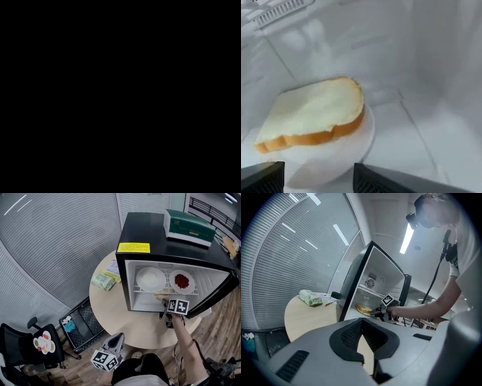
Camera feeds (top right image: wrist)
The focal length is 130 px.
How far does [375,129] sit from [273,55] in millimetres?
179

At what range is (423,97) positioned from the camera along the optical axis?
0.18 metres

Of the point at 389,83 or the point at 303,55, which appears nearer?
the point at 303,55

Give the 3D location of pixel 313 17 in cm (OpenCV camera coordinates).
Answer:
(-5.7, -10.7, 15.5)

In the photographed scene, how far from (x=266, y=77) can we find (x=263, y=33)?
0.233 feet

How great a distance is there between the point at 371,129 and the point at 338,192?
79mm

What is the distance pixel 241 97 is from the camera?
183 millimetres

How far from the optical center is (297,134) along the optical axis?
4.69 inches

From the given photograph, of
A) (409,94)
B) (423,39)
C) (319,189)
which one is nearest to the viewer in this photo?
(319,189)

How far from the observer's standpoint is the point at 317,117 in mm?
135

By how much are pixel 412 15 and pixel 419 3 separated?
20 mm

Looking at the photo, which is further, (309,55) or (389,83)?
(389,83)

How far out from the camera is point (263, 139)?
11.6 cm

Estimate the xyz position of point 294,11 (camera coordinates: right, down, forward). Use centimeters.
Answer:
(-8.2, -11.6, 14.5)

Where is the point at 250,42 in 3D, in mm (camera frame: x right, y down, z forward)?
(-162, -87, 149)

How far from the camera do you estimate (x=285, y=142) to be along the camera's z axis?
0.402 ft

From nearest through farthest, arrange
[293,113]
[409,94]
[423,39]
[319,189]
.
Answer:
[319,189], [293,113], [423,39], [409,94]

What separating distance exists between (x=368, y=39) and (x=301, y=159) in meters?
0.18

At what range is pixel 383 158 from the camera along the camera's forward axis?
0.13 metres

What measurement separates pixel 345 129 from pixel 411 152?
0.07 metres

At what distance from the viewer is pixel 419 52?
19.1 centimetres

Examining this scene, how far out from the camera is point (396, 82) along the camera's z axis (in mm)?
212
